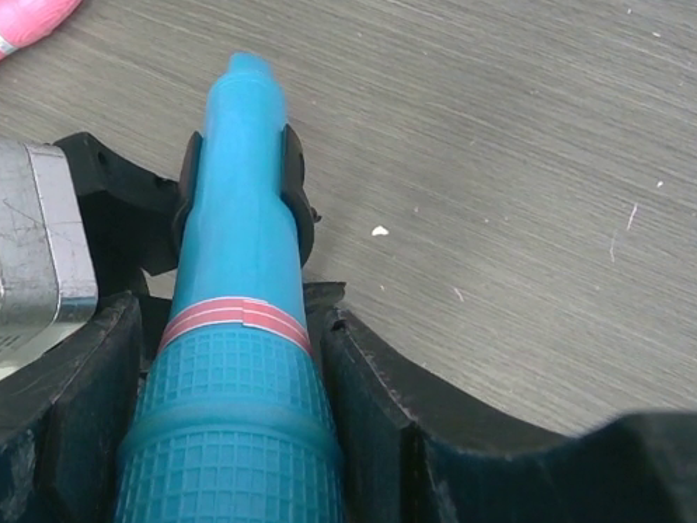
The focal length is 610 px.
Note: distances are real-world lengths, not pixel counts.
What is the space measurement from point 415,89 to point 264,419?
34.1 centimetres

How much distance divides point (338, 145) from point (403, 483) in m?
0.348

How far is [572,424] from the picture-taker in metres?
0.417

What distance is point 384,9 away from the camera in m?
0.403

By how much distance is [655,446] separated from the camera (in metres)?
0.039

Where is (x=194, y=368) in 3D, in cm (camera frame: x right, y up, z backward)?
(-2.8, -2.0, -10.8)

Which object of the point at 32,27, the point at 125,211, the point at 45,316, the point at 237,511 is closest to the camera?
the point at 237,511

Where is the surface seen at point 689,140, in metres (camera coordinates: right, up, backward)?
(0.203, 0.074, -0.404)

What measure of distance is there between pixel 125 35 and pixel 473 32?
9.33 inches

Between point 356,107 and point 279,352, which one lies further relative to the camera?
point 356,107

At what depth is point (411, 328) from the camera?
1.366 feet

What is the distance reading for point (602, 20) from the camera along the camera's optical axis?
0.400 meters

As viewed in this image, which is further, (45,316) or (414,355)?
(414,355)

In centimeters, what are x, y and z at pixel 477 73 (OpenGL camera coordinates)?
(8.1, 12.1, -40.4)

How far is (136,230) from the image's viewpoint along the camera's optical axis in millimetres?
200

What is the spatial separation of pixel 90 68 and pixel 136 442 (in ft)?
1.263

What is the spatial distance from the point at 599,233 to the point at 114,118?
333mm

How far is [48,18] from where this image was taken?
38.1cm

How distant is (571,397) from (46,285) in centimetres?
37.2

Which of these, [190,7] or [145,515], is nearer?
[145,515]

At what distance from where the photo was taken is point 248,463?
93mm

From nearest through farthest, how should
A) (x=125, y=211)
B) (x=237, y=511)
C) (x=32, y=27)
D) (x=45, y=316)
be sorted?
(x=237, y=511) < (x=45, y=316) < (x=125, y=211) < (x=32, y=27)

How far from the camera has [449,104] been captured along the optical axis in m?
0.406
